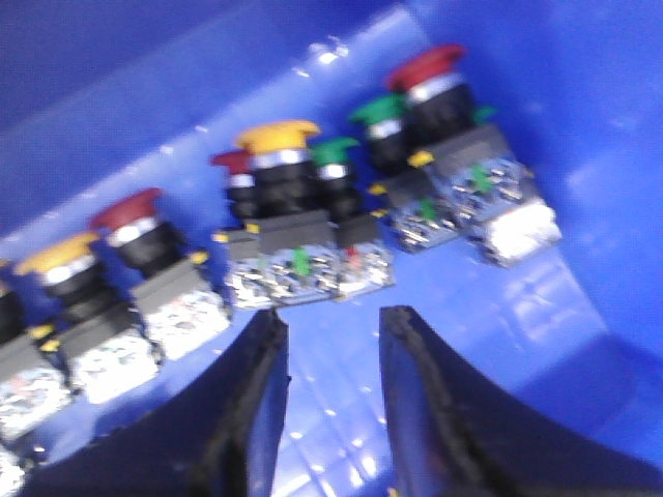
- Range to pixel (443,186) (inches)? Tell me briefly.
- The depth of pixel (443,186) is 8.9 inches.
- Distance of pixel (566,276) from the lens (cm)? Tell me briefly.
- The depth of pixel (566,276) is 28.3 centimeters.
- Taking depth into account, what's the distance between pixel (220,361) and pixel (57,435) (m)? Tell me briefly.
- Straight-line distance, pixel (220,361) to pixel (57,435): 0.224 meters.
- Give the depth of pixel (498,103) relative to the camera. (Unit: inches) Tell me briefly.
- The distance between the lens and pixel (498,103) is 10.1 inches.
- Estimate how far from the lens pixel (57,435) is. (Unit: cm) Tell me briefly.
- Pixel (57,435) lies at roughly 26.3 centimeters from the camera.
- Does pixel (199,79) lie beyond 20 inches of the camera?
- No
